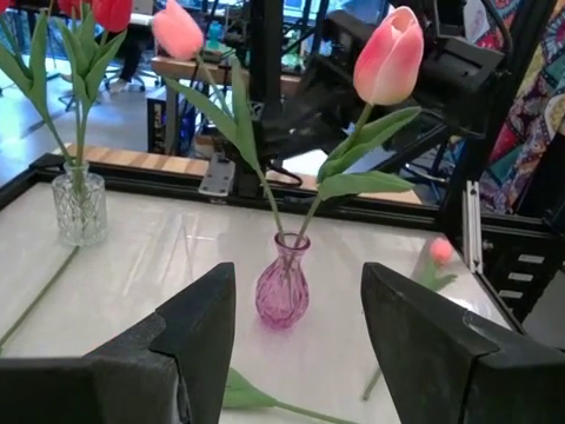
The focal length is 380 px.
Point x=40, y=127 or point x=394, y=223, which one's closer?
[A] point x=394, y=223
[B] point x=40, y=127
A

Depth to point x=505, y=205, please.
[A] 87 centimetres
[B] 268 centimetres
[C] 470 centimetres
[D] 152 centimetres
B

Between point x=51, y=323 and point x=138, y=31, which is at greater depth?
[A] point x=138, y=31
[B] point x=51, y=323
A

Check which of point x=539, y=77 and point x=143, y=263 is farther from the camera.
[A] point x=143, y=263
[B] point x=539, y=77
B

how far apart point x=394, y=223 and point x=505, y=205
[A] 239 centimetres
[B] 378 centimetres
A

